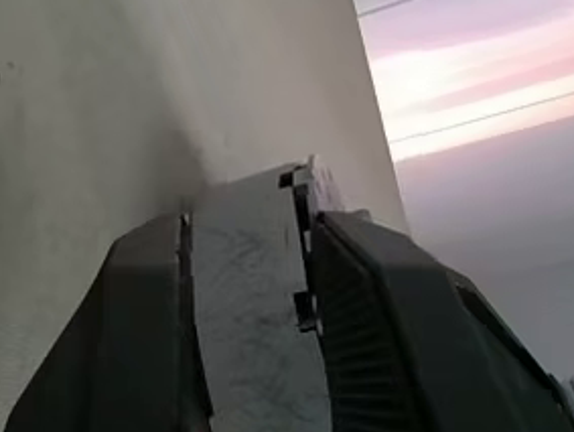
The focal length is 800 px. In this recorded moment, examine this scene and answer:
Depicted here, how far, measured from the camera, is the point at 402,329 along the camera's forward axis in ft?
0.240

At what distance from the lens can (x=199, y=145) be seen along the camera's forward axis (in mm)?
210

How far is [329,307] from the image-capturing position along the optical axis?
9.5 centimetres

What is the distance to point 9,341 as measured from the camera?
0.109m

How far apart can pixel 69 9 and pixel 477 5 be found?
793 millimetres

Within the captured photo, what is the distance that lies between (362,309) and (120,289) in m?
0.024

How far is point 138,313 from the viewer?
73 mm

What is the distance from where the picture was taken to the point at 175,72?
0.209m

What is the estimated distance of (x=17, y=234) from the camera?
12.0 cm

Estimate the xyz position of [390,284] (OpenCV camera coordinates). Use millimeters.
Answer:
(10, 6, 78)

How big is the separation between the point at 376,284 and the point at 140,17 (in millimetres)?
139

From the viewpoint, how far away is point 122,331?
0.234 ft

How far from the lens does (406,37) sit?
0.898 m

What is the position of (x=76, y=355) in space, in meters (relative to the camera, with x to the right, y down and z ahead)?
(-0.019, 0.012, 0.070)

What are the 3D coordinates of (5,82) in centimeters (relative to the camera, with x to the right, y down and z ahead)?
(-4.7, -2.3, 12.9)
